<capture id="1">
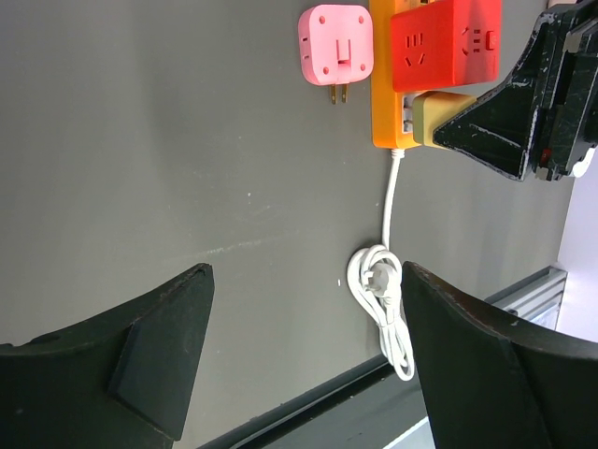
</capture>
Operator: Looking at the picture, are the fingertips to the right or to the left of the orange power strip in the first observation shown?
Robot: Left
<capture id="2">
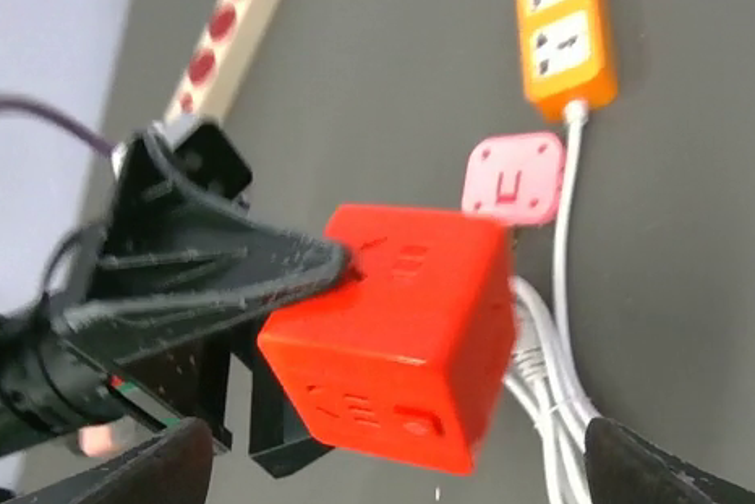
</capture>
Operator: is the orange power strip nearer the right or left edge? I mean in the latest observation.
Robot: Right
